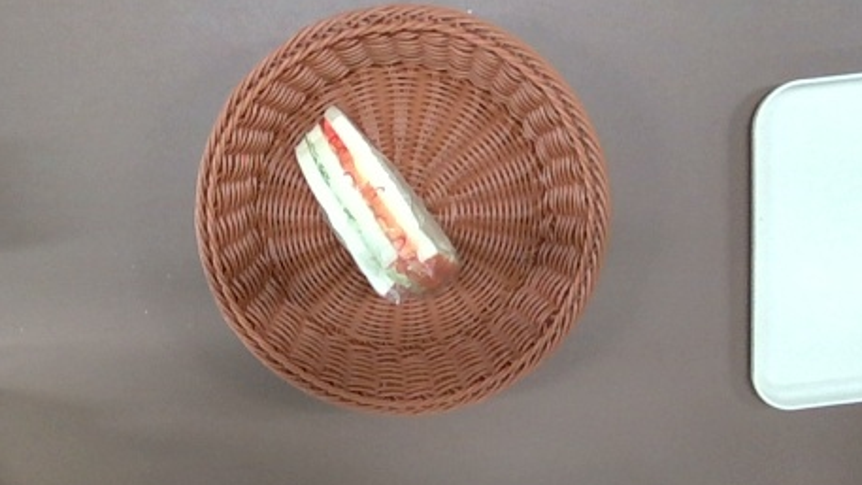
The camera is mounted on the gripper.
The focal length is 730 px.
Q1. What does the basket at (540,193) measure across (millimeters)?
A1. around 292 mm

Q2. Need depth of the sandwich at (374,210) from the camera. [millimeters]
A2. around 474 mm

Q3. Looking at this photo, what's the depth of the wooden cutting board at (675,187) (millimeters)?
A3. not in this picture

